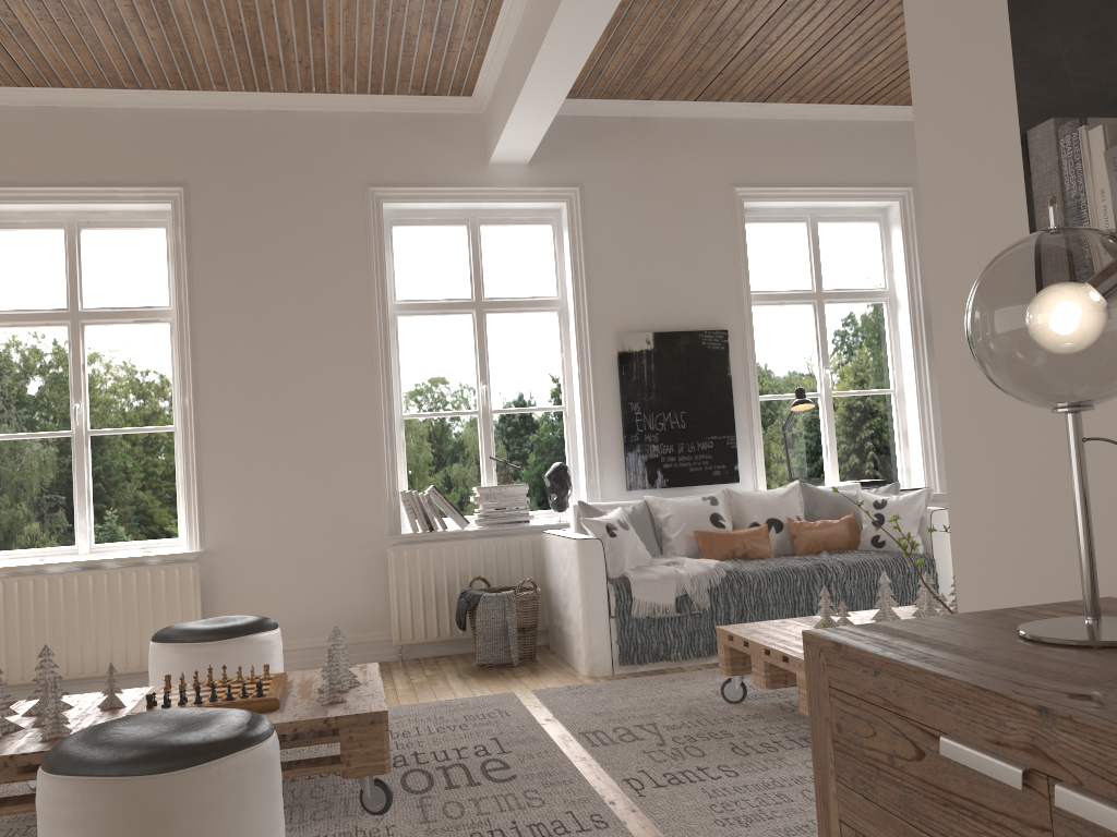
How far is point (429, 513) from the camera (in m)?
5.315
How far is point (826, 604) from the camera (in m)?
3.545
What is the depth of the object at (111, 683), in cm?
305.1
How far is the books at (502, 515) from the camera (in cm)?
546.5
